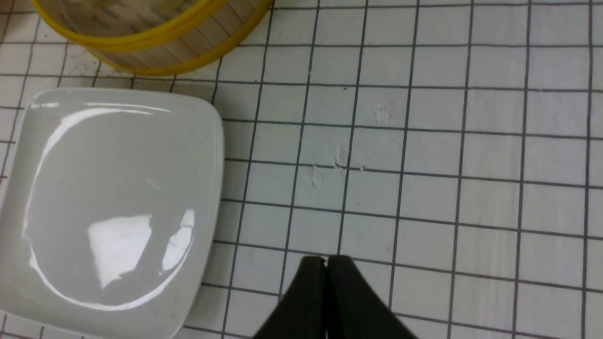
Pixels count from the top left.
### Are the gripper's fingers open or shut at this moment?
They look closed or nearly closed

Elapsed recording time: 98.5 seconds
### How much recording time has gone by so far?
98.5 seconds

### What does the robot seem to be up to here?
It isn't clear, but the gripper is over a tiled surface near a white plate and a round woven container, perhaps about to handle one of them.

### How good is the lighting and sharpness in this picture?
Fairly well lit and reasonably sharp, with glare on shiny surfaces

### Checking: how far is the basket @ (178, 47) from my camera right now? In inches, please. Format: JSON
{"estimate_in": 15.6}

